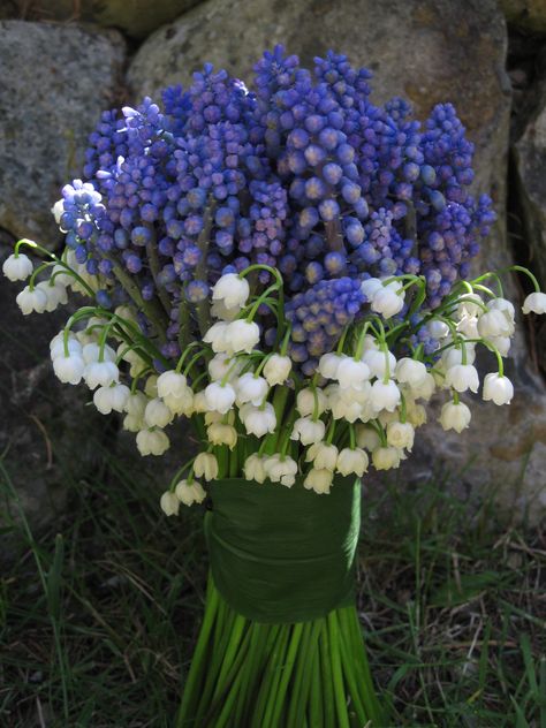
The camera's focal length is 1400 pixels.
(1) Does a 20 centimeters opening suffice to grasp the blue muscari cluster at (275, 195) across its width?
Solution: yep
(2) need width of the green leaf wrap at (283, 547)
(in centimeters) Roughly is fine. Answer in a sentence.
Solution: I'd say 4 centimeters.
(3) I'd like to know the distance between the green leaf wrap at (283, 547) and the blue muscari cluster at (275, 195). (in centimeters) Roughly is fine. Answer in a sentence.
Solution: That's roughly 10 centimeters.
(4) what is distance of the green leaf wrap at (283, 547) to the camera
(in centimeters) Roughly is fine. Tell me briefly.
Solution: Somewhere near 39 centimeters.
